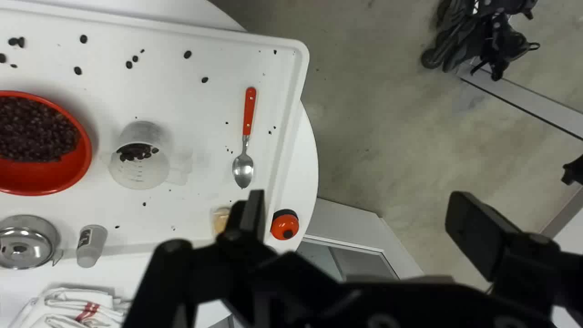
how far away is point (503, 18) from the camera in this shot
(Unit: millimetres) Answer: Point (503, 18) sits about 1487 millimetres away.
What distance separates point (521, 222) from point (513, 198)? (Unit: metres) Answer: The distance is about 0.409 metres.
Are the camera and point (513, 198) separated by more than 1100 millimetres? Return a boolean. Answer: true
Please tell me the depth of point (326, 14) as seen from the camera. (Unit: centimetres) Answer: The depth is 141.1 centimetres.
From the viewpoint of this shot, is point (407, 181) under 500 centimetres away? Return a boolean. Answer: true
